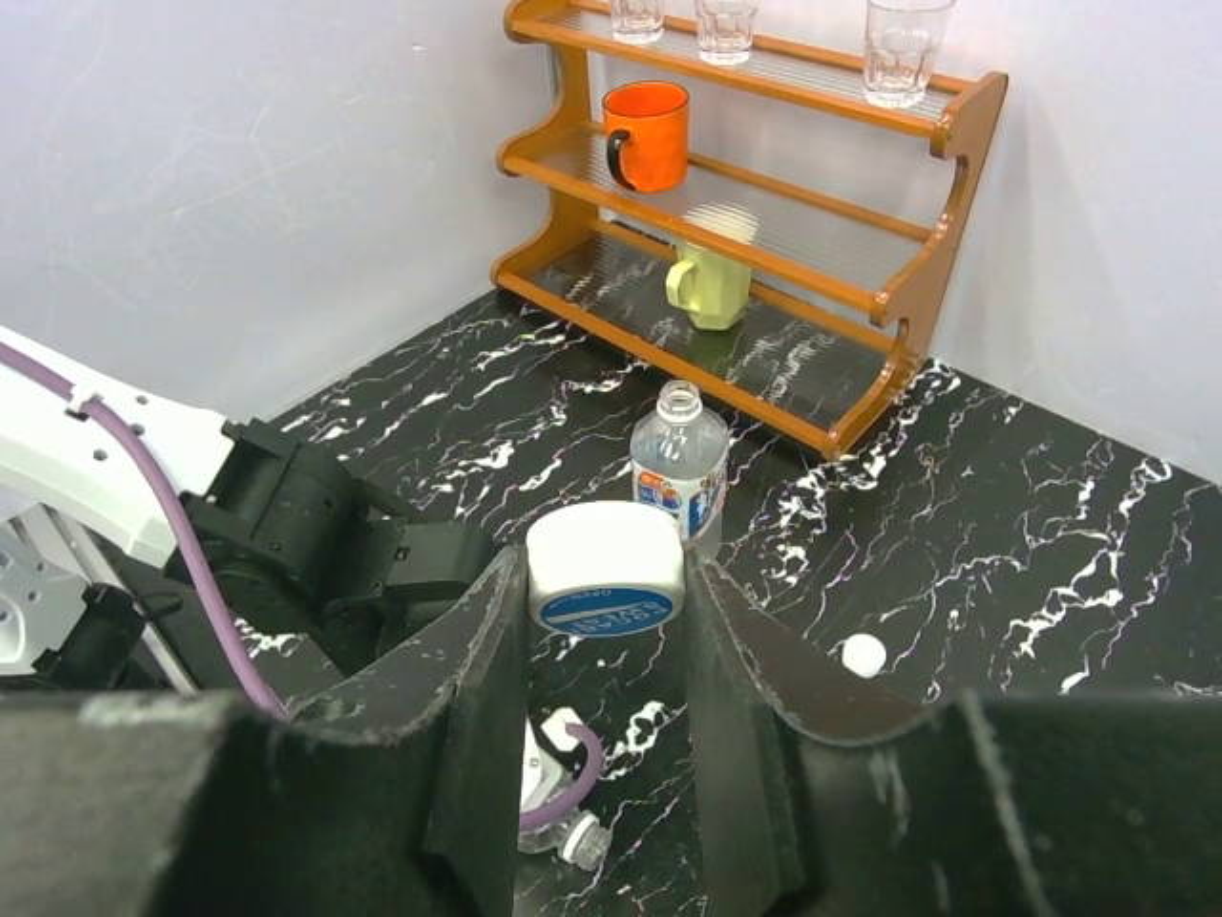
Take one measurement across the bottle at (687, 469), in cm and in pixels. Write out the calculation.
True span ≈ 6.7 cm
Endpoints: (633, 466), (724, 471)
Apparent span = sqrt((724 - 633)^2 + (471 - 466)^2) = 91 px
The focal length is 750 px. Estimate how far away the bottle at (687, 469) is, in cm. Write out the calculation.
Distance from the camera = focal length * true span / apparent span = 750 * 6.7 / 91 = 55.2 cm
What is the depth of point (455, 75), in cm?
84.4
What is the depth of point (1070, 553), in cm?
63.8
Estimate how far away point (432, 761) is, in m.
0.056
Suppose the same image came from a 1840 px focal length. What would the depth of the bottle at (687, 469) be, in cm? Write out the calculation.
Distance from the camera = focal length * true span / apparent span = 1840 * 6.7 / 91 = 135.5 cm
